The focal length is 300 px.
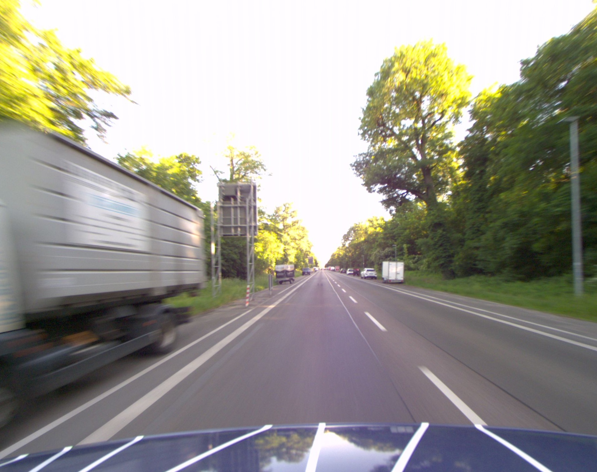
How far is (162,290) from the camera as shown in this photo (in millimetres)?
6027

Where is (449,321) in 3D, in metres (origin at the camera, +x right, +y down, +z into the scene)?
(4.62, 2.59, 8.66)

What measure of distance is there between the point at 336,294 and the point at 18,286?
1608 centimetres

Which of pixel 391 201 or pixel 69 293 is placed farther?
pixel 391 201

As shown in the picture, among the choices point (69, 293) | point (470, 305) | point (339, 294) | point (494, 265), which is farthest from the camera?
point (494, 265)

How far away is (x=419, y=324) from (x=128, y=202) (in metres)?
7.67

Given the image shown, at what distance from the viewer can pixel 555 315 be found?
9.67 metres

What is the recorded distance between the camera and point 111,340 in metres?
5.27

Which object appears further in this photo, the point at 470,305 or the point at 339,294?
the point at 339,294

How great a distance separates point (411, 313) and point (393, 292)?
8.90m

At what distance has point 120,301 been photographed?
15.6ft

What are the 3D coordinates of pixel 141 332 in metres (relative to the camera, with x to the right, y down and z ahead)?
(-2.70, 1.70, 5.36)

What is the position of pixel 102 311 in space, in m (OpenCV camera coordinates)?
(-2.81, 1.12, 4.56)

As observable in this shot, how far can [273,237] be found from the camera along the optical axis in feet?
170

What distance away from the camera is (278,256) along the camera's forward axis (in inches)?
2525

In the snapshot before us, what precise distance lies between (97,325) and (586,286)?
19.2m

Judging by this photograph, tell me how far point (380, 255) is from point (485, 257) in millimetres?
34736

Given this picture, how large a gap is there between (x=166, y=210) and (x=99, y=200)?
1.89 metres

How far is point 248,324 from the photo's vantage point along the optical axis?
945 centimetres

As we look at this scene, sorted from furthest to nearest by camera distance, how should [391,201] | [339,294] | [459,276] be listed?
[391,201] → [459,276] → [339,294]

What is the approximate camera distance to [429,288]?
22664 millimetres

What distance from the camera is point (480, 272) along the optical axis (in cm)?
2862

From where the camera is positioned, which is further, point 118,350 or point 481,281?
point 481,281
